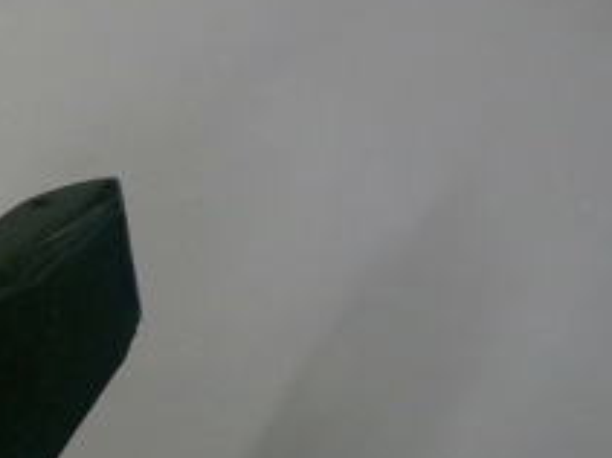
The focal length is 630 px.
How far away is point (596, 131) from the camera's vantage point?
0.19m

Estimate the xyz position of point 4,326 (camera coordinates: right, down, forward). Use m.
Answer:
(-0.030, 0.010, 0.068)

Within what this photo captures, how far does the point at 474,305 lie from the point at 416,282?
1.7 cm

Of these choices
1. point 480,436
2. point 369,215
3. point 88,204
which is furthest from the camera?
point 369,215

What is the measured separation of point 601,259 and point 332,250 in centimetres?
7.8

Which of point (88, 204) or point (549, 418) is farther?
point (549, 418)

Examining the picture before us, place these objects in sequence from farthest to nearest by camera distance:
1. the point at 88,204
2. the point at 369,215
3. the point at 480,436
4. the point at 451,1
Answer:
the point at 451,1, the point at 369,215, the point at 480,436, the point at 88,204

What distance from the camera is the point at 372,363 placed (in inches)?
6.40

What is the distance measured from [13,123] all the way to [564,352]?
175 mm

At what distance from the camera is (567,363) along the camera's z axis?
159mm

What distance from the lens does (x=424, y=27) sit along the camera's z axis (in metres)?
0.21

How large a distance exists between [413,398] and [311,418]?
0.03 meters

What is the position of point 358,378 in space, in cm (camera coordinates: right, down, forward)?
(1.4, 3.8, 16.1)

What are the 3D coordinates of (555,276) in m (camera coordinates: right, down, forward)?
(0.071, 0.014, 0.170)

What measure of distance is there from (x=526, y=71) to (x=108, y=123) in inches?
5.31

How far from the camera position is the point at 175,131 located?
19.9cm

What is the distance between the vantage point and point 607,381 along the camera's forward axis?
15.6 centimetres

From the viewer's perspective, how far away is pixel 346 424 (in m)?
0.16

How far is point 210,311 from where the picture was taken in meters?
0.17

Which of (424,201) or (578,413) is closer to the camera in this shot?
(578,413)

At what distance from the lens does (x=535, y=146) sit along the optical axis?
0.19m

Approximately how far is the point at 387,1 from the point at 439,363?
0.13 m
